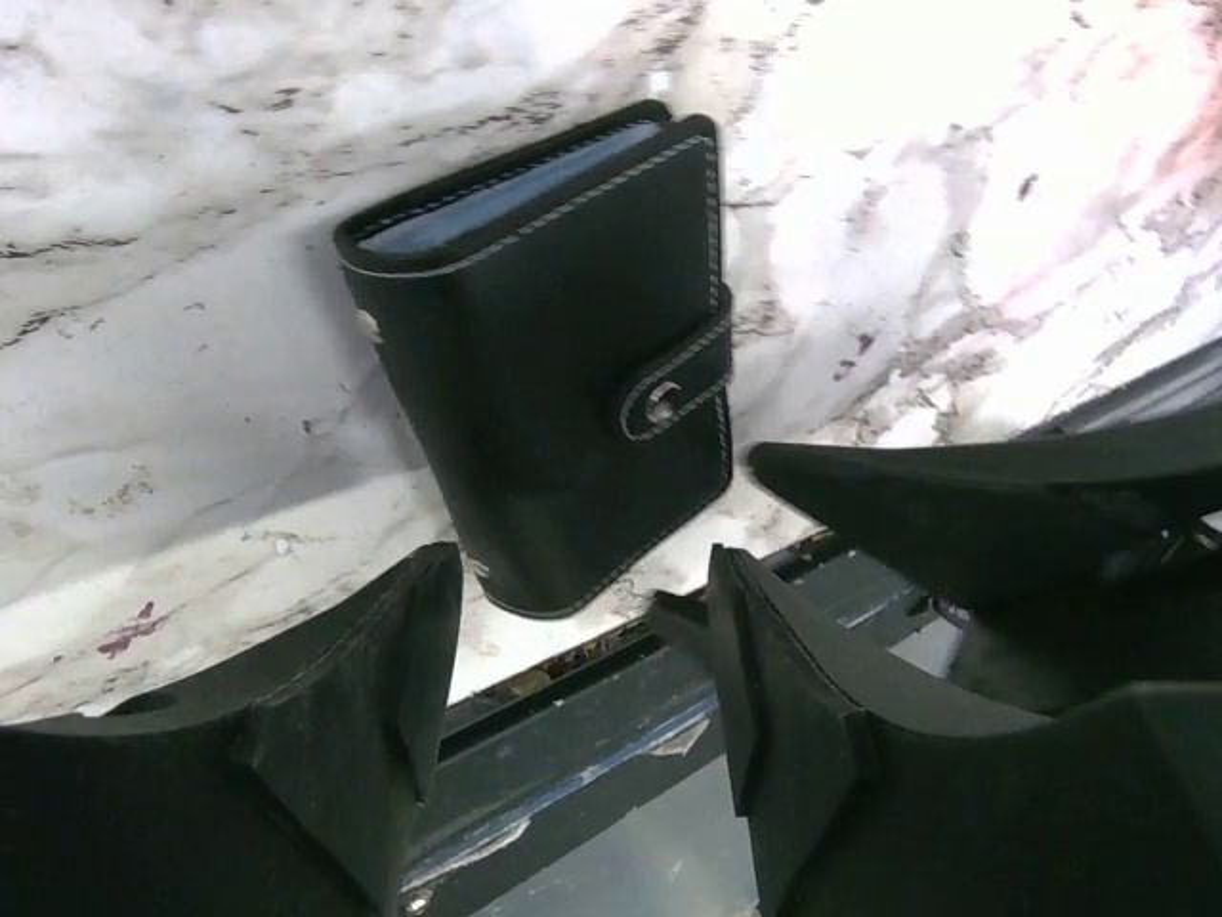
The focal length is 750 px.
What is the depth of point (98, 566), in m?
0.14
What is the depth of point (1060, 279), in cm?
31.5
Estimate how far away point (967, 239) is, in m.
0.25
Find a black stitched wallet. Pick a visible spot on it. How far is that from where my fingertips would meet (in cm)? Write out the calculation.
Where the fingertips would meet: pixel (583, 562), depth: about 14.9 cm
Black stitched wallet: pixel (541, 295), depth: about 12.7 cm
Forward = object depth - fingertip depth = 12.7 - 14.9 = -2.2 cm
Right of the fingertips: about -0.6 cm
Down from the fingertips: about -4.8 cm
Total distance = sqrt(forward^2 + right^2 + down^2) = sqrt((-2.2)^2 + (-0.6)^2 + (-4.8)^2) = 5.3 cm
